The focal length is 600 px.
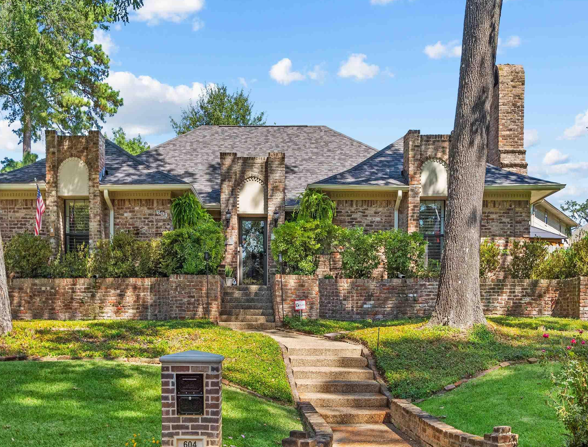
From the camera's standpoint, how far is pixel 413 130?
62.8ft

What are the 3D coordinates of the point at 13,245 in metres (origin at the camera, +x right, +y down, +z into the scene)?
(-7.70, 0.59, 16.32)

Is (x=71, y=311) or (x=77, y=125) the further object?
(x=77, y=125)

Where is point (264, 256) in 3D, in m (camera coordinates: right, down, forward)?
(-0.98, 1.09, 19.84)

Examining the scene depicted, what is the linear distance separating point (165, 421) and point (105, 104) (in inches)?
1276

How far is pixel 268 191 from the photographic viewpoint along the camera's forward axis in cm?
1907

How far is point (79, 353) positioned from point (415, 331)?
21.8 ft

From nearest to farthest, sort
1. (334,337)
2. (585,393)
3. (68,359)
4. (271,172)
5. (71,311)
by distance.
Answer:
1. (585,393)
2. (68,359)
3. (334,337)
4. (71,311)
5. (271,172)

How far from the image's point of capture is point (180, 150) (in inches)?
911

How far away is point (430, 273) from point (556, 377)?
1036 centimetres

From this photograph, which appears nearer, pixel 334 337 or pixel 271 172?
pixel 334 337

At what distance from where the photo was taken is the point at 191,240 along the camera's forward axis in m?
16.1

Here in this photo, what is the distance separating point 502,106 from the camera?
850 inches

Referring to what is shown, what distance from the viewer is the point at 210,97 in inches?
1560

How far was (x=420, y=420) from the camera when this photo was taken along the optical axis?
7.87 m

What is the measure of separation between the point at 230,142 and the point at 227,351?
13567 millimetres

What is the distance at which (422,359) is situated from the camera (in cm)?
1098

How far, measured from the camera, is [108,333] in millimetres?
12438

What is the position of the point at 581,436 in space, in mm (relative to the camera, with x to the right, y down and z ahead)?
(2934, 2182, 6186)

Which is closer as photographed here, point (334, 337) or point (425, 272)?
point (334, 337)

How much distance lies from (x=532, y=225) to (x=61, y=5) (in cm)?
2637

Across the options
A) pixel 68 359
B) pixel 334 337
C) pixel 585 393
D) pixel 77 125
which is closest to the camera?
pixel 585 393

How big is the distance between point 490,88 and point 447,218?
284cm
